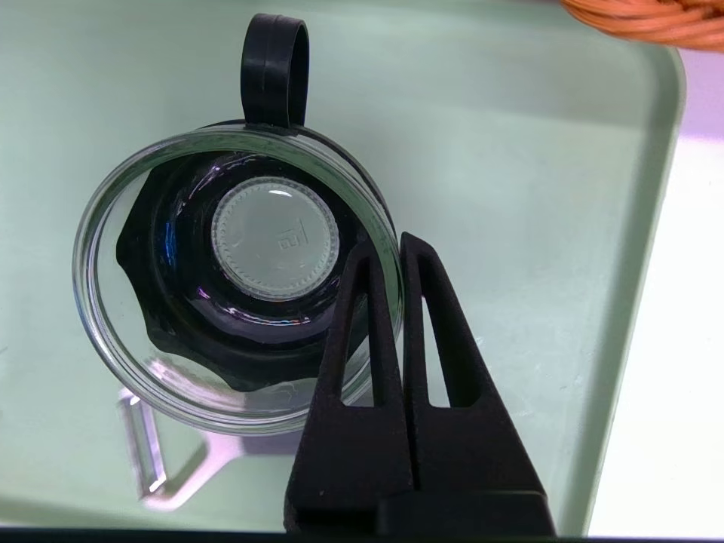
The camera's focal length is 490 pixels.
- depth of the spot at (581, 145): 0.210 metres
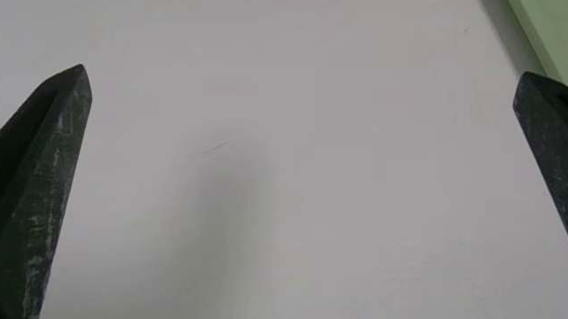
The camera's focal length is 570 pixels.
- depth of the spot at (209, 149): 0.236 metres
